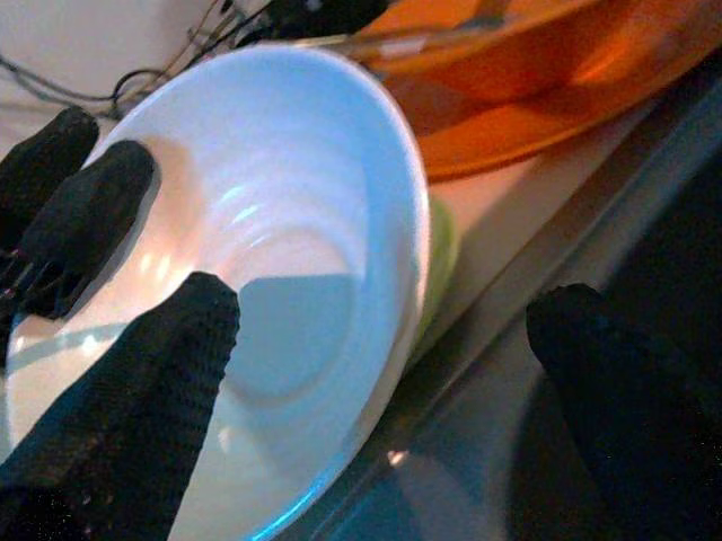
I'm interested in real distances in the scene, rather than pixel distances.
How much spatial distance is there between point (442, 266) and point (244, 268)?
8.5cm

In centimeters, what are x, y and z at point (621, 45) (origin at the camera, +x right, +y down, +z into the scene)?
(13.8, -11.4, 23.8)

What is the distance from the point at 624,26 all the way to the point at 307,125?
0.182m

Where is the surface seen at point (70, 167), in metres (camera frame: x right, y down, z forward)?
(-0.139, -0.045, 0.217)

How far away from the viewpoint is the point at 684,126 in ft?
0.667

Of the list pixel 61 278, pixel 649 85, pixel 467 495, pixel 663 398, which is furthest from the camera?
pixel 649 85

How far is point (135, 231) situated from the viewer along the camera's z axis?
0.630 ft

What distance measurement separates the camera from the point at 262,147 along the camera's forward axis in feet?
0.599

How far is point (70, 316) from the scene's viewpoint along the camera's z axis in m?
0.181

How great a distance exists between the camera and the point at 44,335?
175 mm

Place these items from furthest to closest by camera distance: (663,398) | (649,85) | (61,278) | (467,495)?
(649,85) > (61,278) > (467,495) > (663,398)

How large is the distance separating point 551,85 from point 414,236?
0.630ft

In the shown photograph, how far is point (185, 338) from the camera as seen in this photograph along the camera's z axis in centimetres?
7.3

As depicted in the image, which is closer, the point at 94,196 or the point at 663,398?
the point at 663,398

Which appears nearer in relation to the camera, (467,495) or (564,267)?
(467,495)

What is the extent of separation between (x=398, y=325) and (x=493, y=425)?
0.071 m

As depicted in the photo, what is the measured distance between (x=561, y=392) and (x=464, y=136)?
8.07 inches

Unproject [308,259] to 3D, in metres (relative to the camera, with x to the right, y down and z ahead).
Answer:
(-0.020, -0.001, 0.179)

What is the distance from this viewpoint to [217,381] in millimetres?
88

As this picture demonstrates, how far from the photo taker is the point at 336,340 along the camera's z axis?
0.165 metres

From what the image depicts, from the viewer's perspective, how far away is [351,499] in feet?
0.509

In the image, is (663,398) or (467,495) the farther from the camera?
(467,495)

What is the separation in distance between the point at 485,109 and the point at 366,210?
164 millimetres
